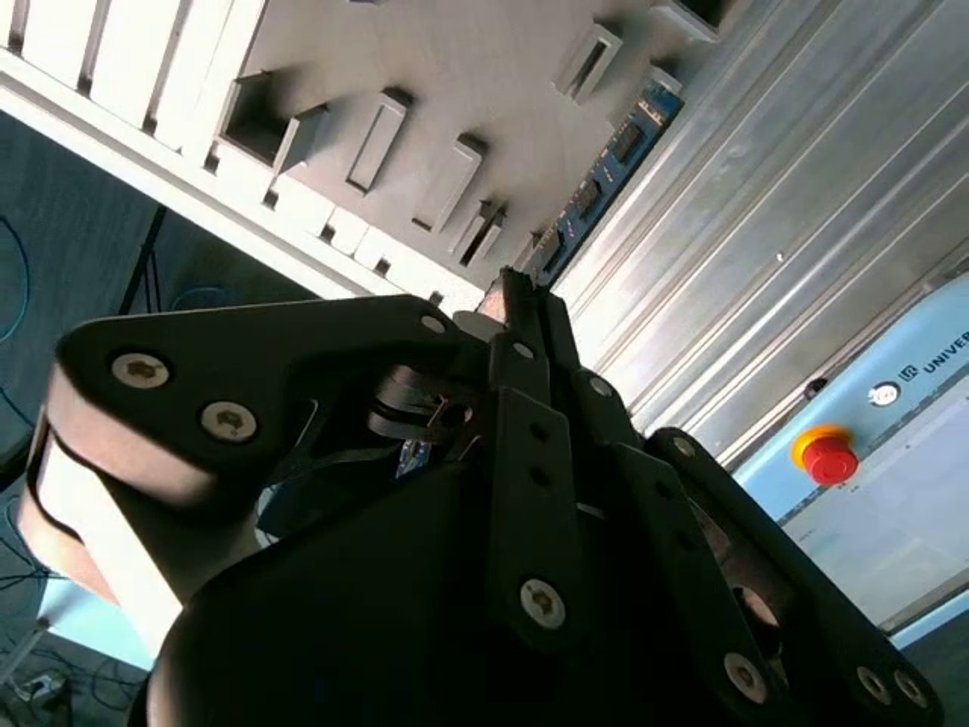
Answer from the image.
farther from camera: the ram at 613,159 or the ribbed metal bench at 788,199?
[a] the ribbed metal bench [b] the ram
[a]

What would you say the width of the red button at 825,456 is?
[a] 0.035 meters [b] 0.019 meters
[a]

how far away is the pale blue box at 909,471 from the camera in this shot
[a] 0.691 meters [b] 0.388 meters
[b]

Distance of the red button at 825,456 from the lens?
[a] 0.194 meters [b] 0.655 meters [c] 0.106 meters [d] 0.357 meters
[d]

